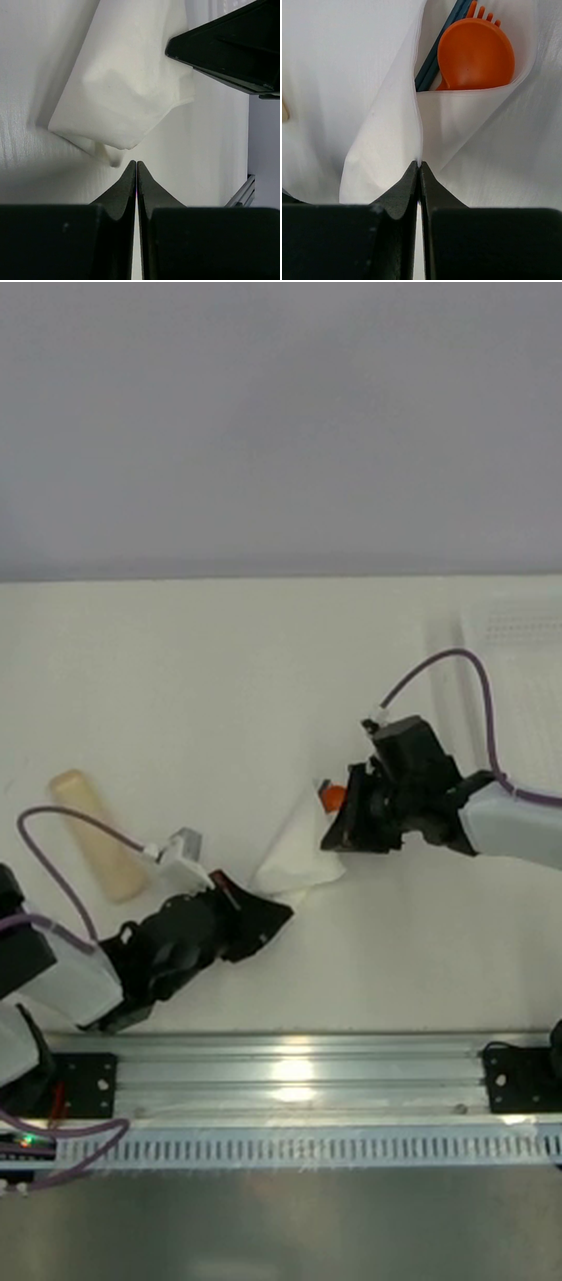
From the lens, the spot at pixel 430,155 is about 16 cm away.
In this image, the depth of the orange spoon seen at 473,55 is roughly 11 cm.
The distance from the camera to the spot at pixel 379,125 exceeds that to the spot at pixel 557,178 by 4 cm.
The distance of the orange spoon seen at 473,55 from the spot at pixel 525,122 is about 5 cm.
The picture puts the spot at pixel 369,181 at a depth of 18 cm.
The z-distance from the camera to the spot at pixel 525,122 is 13 cm.
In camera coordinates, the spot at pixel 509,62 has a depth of 10 cm.
